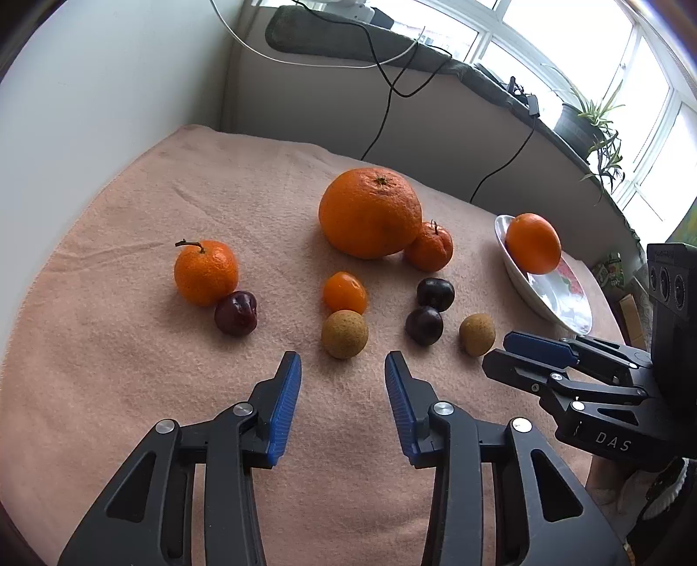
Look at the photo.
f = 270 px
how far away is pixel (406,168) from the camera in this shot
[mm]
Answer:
438 millimeters
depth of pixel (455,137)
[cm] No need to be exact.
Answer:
39 centimeters
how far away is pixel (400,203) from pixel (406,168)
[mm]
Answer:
324 millimeters
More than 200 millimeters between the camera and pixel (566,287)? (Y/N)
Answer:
Y
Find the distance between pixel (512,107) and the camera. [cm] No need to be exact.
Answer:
33 centimeters
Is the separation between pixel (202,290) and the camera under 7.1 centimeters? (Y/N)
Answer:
N
